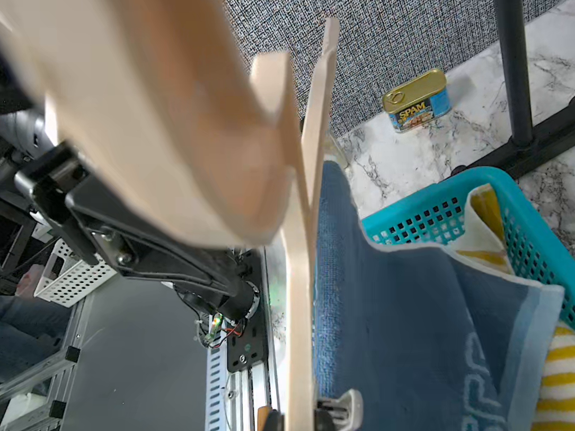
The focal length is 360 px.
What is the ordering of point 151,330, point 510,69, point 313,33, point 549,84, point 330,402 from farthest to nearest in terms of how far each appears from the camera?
point 151,330, point 313,33, point 549,84, point 510,69, point 330,402

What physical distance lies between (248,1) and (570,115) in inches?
19.14

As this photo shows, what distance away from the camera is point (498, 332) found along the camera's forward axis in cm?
28.1

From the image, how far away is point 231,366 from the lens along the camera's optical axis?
54.1 centimetres

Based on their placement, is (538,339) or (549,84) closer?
(538,339)

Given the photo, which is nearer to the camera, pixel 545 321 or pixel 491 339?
pixel 545 321

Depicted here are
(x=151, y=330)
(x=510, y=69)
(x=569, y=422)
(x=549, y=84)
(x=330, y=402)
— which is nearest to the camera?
(x=330, y=402)

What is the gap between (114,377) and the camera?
693 millimetres

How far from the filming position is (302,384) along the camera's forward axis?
92 mm

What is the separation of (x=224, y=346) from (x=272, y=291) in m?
0.12

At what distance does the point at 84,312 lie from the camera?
885 mm

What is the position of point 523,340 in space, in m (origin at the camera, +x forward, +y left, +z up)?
(0.271, -0.187, -0.092)

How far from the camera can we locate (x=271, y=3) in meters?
0.60

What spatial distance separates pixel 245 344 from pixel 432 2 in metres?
0.62

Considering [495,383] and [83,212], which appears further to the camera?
[495,383]

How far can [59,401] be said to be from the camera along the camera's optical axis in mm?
731

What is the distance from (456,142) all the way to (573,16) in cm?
25.8

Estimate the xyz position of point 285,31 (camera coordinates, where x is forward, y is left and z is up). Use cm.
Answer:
(63.0, 0.2, 29.4)

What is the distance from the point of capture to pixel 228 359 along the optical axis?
1.796 feet

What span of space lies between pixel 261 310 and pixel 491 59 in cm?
54.5

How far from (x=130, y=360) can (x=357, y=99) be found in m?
0.66

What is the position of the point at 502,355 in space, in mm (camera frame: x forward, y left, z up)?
(278, -175, -107)

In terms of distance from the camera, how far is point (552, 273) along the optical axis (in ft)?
0.98
